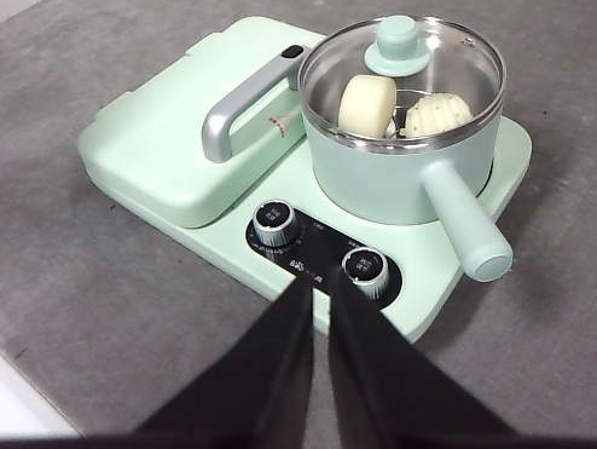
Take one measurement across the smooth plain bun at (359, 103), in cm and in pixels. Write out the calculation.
Actual size ≈ 4.3 cm
Edges: (340, 99), (393, 110)
Size in pixels = √((393 - 340)² + (110 - 99)²) = 54 px
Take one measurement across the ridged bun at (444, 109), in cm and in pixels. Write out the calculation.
Actual size ≈ 4.9 cm
Edges: (405, 122), (467, 103)
Size in pixels = √((467 - 405)² + (122 - 103)²) = 65 px
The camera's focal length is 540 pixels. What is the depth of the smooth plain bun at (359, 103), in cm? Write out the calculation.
Distance = focal length · actual size / size in pixels = 540 · 4.3 / 54 = 43.0 cm
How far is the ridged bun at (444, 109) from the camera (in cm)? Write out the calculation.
Distance = focal length · actual size / size in pixels = 540 · 4.9 / 65 = 40.7 cm
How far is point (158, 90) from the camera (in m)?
0.526
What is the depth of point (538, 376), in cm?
38.6
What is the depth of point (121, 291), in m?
0.479
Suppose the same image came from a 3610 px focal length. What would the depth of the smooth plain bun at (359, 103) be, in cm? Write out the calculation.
Distance = focal length · actual size / size in pixels = 3610 · 4.3 / 54 = 287.5 cm
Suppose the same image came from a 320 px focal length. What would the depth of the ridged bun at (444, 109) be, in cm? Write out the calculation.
Distance = focal length · actual size / size in pixels = 320 · 4.9 / 65 = 24.1 cm
